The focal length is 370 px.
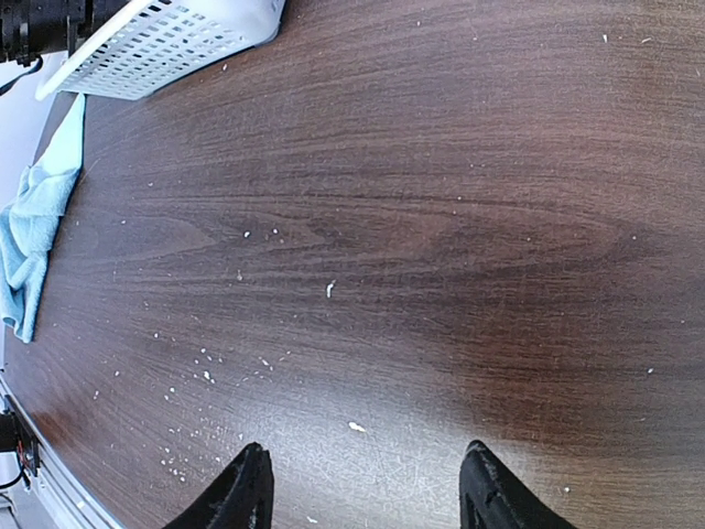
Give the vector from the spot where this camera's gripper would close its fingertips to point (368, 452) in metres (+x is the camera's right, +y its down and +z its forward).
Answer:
(0.003, 0.035, 0.069)

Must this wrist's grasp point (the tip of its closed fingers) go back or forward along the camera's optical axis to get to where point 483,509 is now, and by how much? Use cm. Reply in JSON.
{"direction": "back", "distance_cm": 1.9}

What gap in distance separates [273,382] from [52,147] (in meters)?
0.571

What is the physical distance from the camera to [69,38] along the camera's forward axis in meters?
0.183

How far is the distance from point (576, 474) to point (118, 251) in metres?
0.356

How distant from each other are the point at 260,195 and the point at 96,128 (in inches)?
13.05

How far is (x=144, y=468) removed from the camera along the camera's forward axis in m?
0.232

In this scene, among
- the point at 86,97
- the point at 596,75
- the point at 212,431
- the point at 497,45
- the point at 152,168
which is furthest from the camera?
the point at 86,97

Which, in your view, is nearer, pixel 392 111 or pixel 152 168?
pixel 392 111

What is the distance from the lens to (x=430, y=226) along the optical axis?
16.7 centimetres

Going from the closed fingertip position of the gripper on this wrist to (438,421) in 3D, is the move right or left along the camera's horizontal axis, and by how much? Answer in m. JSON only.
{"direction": "right", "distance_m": 0.034}

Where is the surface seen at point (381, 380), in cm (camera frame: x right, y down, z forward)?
(1.1, 5.4, 16.5)

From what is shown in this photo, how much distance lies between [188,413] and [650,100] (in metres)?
0.318

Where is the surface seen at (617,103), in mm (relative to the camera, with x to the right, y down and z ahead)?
(121, -74, 134)

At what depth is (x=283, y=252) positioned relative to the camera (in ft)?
0.656

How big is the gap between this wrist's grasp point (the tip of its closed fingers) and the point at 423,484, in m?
0.077

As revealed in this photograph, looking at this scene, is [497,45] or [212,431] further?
[212,431]

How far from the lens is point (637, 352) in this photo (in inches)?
4.68

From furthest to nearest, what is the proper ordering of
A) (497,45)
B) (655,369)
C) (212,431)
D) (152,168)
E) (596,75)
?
(152,168), (212,431), (497,45), (596,75), (655,369)

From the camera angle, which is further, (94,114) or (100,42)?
(94,114)

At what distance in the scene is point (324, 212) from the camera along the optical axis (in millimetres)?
193

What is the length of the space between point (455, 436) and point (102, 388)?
0.991 ft

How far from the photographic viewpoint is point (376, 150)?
18.5 cm

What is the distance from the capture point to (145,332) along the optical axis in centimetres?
24.7

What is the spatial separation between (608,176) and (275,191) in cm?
17.3

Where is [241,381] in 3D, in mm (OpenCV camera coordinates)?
(-66, 68, 200)

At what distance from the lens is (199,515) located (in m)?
0.058
